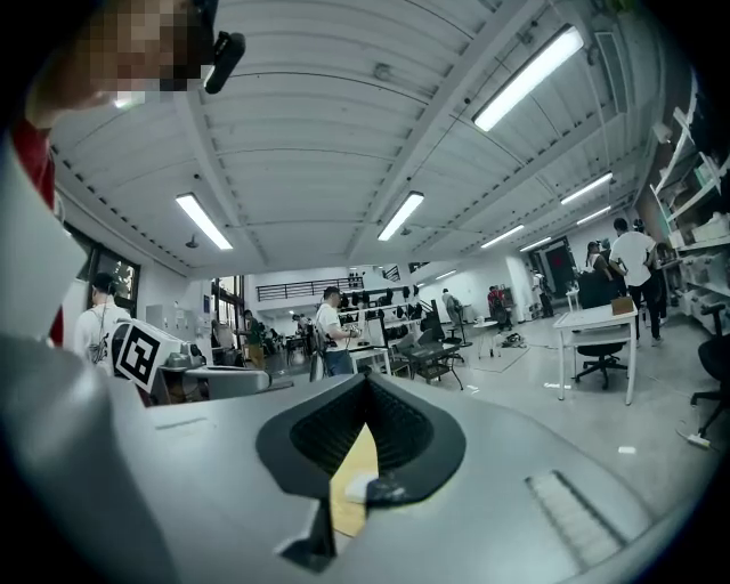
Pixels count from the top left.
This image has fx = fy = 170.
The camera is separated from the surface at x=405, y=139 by 1.42 m.
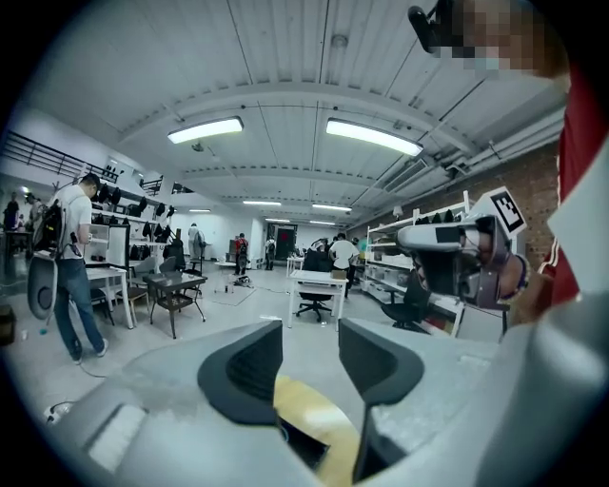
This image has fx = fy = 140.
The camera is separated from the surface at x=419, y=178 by 2.06 m.
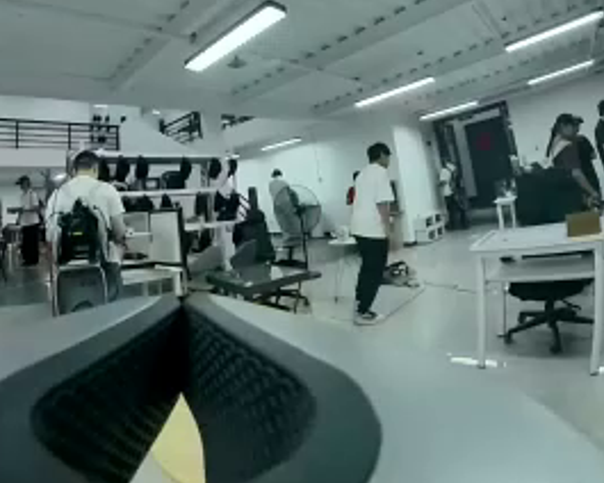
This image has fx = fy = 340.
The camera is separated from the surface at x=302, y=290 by 4.75 m.
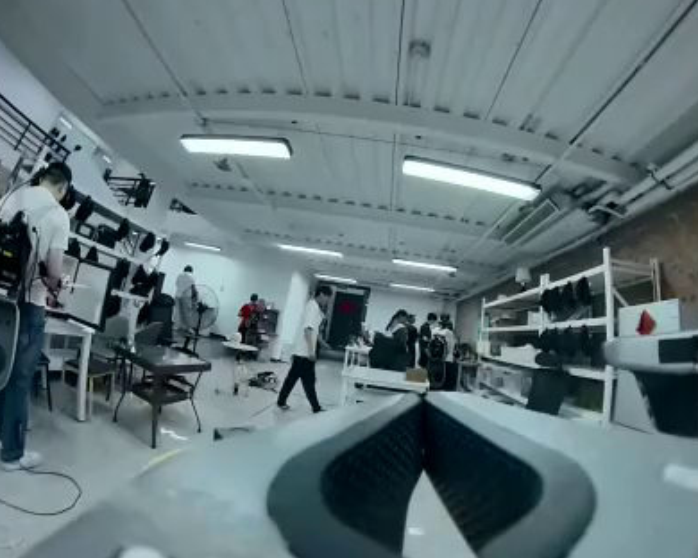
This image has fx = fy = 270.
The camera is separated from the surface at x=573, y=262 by 2.61 m.
